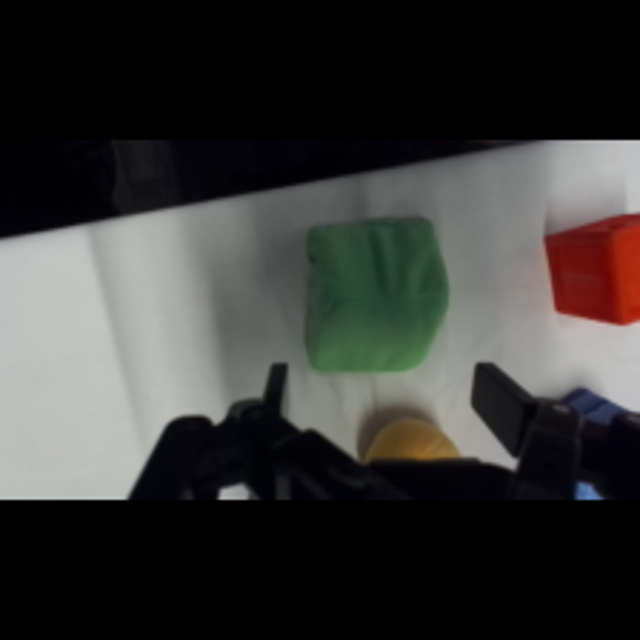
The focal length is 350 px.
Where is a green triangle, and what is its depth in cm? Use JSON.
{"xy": [375, 292], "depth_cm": 19.3}
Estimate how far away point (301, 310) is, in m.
0.233
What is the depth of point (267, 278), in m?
0.228
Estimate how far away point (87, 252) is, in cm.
21.8
